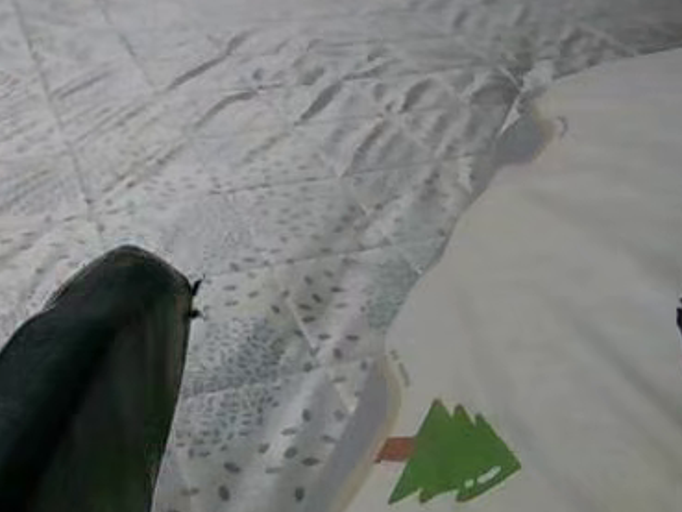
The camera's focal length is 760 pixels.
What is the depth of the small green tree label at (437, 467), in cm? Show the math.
True size ≈ 3.9 cm
Endpoints: (394, 504), (490, 423)
Apparent size = √((490 - 394)² + (504 - 423)²) = 126 px
Distance = focal length × true size / apparent size = 760 × 3.9 / 126 = 23.5 cm
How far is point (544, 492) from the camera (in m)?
0.210
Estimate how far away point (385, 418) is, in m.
0.283
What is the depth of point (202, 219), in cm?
56.5
